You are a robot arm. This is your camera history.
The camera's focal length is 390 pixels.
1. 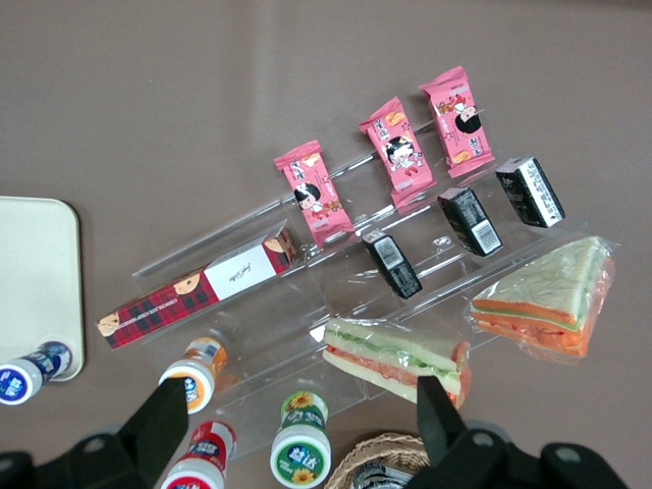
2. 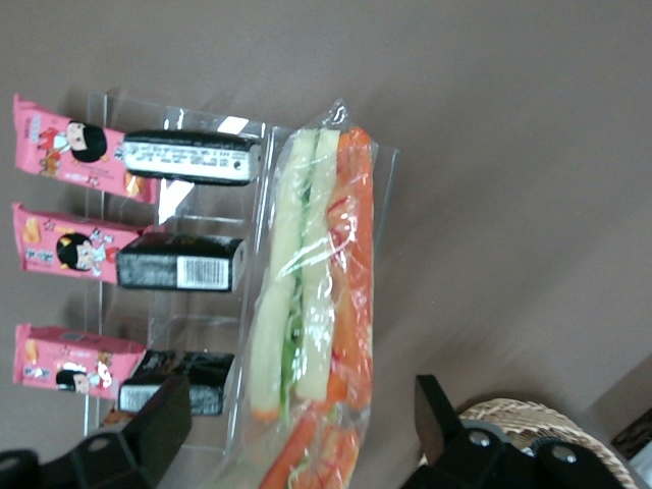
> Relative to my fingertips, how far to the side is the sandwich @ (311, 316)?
Looks like 0.1 centimetres to the right.
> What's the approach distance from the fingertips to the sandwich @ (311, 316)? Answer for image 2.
Approximately 2.5 centimetres.
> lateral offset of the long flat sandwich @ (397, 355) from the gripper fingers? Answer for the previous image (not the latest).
Around 6.9 centimetres to the right.
